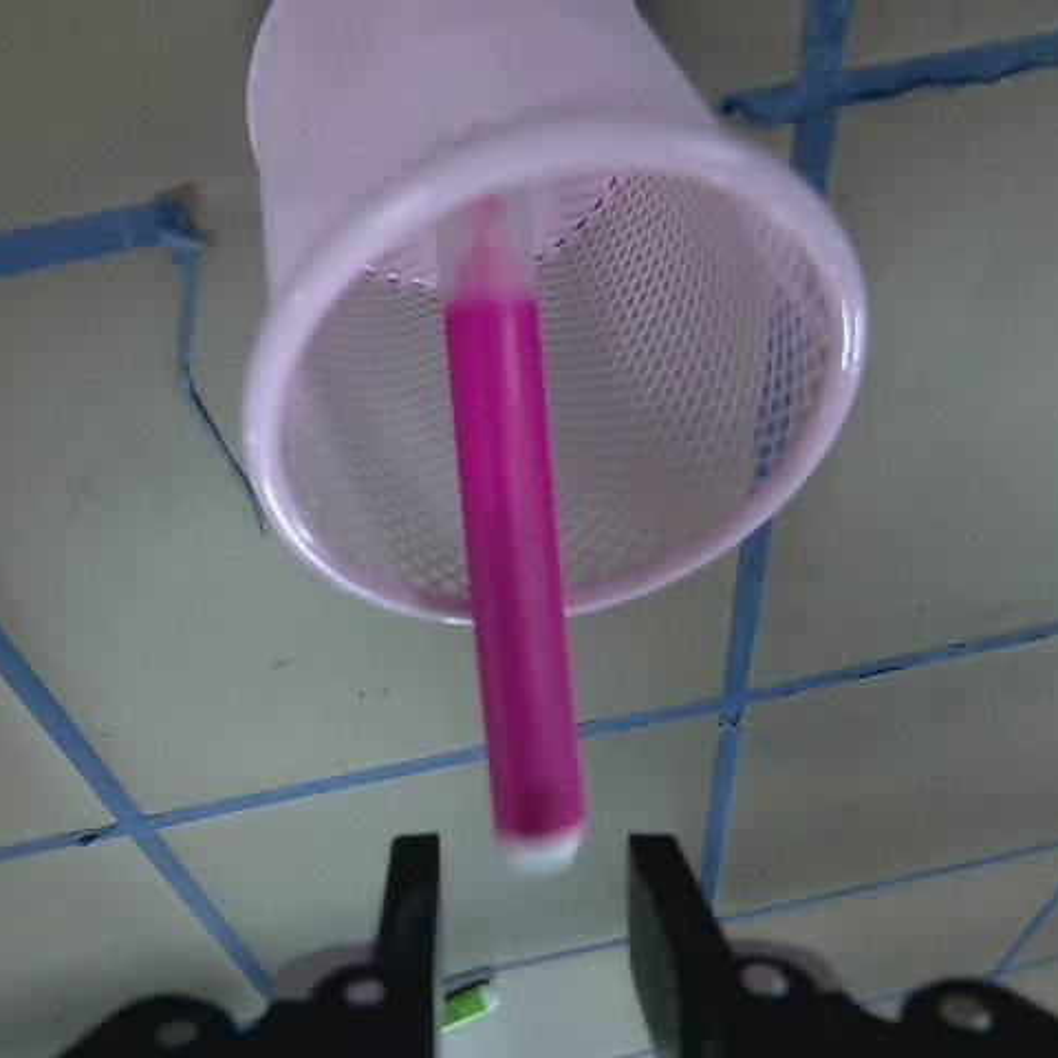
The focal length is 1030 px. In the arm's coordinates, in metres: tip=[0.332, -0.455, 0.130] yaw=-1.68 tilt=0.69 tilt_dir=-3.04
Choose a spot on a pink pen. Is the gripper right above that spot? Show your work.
Pink pen: at (510, 530)
Going straight down, the gripper lands at: (407, 370)
Gap right in the picture ≈ 0.000 m
Gap up in the picture ≈ 0.059 m, ignoring height (the point only appears below the landing spot because of the viewpoint)
Picture right, in the arm's axes = (cos(yaw), sin(yaw)) = (cos(-1.68), sin(-1.68)) = (-0.109, -0.994)
Picture up, in the arm's axes = (-sin(yaw), cos(yaw)) = (0.994, -0.109)
Move = gap right × picture right + gap up × picture up = 0.000 × (-0.109, -0.994) + 0.059 × (0.994, -0.109) = (0.059, -0.006) m
New position = tip + move = (0.332, -0.455) + (0.059, -0.006) = (0.391, -0.461) m
Distance to move = √(0.059² + (-0.006)²) = 0.059 m
Lined up (within 0.02 m)? 0.059 ≥ 0.02, so no
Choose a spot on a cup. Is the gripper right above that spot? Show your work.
Cup: at (411, 157)
Going straight down, the gripper lands at: (407, 370)
Gap right in the picture ≈ -0.008 m
Gap up in the picture ≈ 0.100 m
Picture right, in the arm's axes = (cos(yaw), sin(yaw)) = (cos(-1.68), sin(-1.68)) = (-0.109, -0.994)
Picture up, in the arm's axes = (-sin(yaw), cos(yaw)) = (0.994, -0.109)
Move = gap right × picture right + gap up × picture up = -0.008 × (-0.109, -0.994) + 0.100 × (0.994, -0.109) = (0.100, -0.003) m
New position = tip + move = (0.332, -0.455) + (0.100, -0.003) = (0.432, -0.458) m
Distance to move = √(0.100² + (-0.003)²) = 0.100 m
Lined up (within 0.02 m)? 0.100 ≥ 0.02, so no
